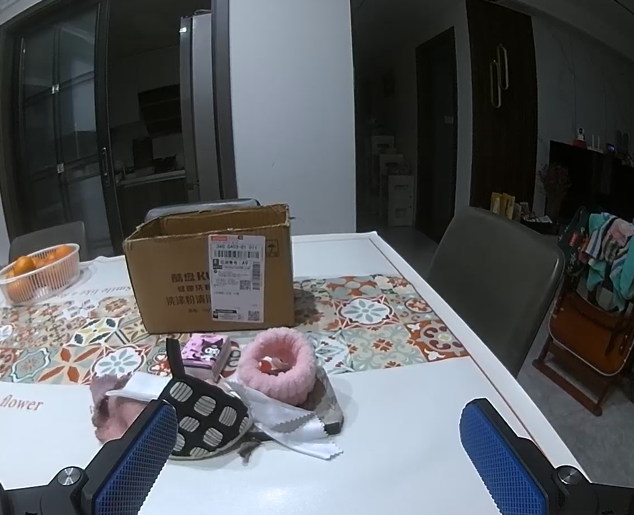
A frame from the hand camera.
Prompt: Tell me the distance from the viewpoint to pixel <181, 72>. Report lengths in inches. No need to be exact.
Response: 65 in

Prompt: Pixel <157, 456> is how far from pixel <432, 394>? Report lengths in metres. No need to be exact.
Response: 0.32 m

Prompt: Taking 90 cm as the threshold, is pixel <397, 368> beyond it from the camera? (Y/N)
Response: N

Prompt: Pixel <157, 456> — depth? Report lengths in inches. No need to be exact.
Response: 3 in

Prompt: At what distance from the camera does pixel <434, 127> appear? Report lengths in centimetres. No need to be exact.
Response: 313 cm

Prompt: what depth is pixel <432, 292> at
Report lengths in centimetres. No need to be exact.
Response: 56 cm

